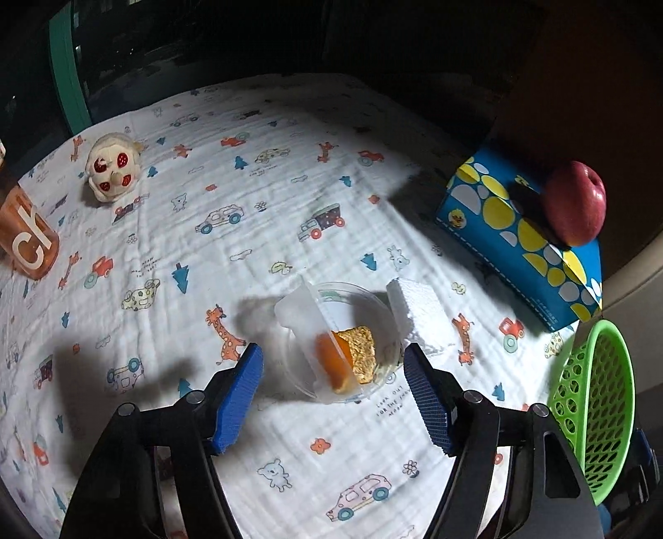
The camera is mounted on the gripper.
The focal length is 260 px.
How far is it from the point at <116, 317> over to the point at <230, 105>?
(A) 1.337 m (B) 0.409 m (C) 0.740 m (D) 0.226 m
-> (B) 0.409 m
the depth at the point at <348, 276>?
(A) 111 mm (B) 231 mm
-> (B) 231 mm
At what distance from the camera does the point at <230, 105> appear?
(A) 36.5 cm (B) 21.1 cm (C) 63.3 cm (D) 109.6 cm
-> (A) 36.5 cm
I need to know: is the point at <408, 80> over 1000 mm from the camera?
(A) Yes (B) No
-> (B) No
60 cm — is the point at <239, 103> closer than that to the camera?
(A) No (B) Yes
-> (B) Yes
